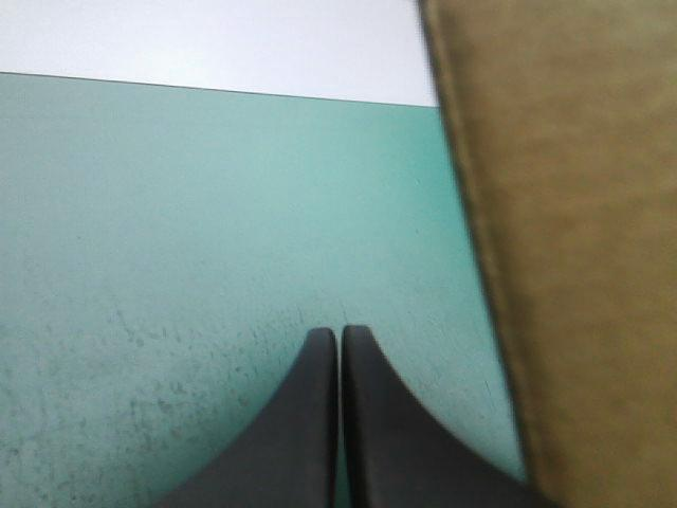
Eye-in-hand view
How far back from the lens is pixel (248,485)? 6.2 centimeters
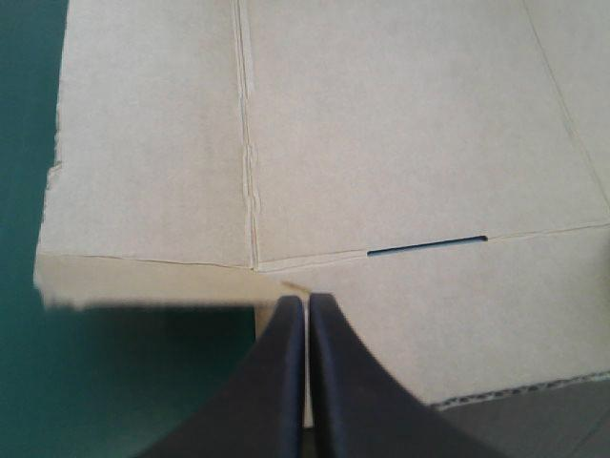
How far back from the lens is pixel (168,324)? 23.6 centimeters
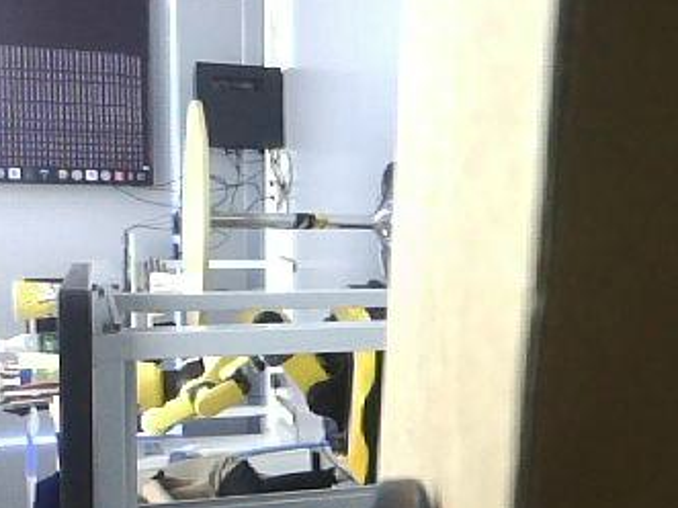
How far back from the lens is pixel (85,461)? 194.1 centimeters
